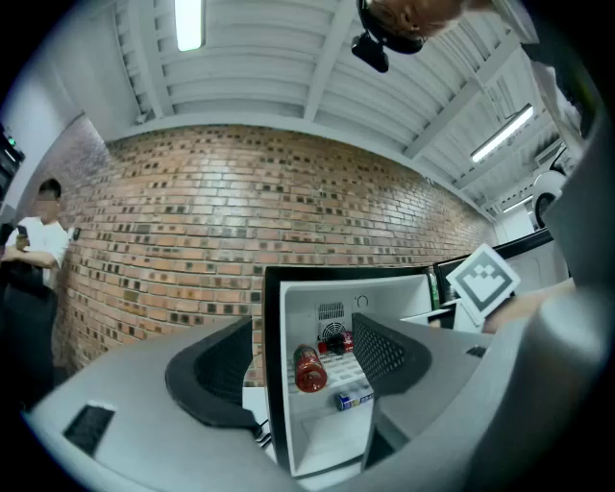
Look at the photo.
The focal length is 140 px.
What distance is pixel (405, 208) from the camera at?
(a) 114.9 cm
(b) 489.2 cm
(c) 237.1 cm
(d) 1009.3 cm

a

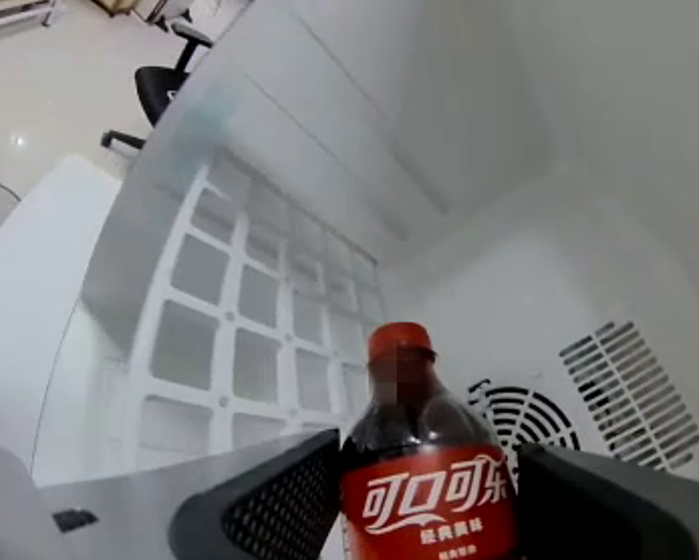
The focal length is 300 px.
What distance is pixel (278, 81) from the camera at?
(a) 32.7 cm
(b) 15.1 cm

b

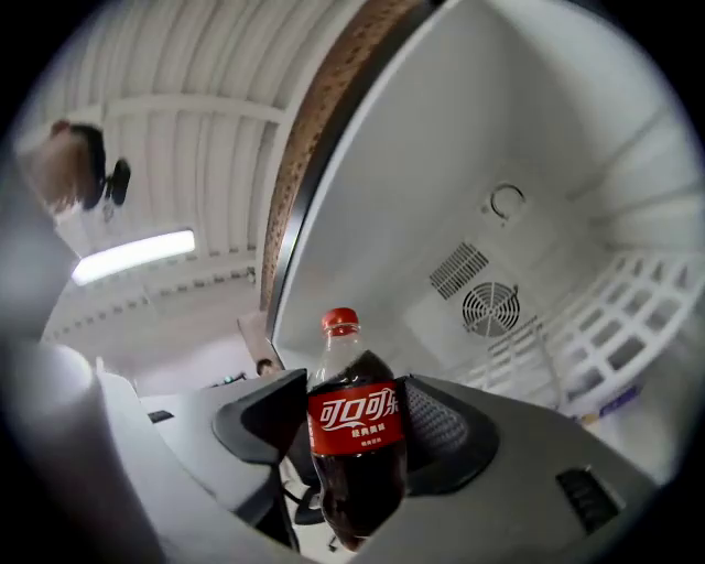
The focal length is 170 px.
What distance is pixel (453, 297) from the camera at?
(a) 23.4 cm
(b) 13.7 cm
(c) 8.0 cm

a

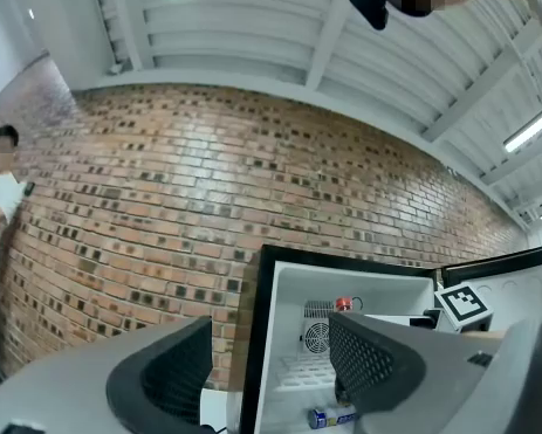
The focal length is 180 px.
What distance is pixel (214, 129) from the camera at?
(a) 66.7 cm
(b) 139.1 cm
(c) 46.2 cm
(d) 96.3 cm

d

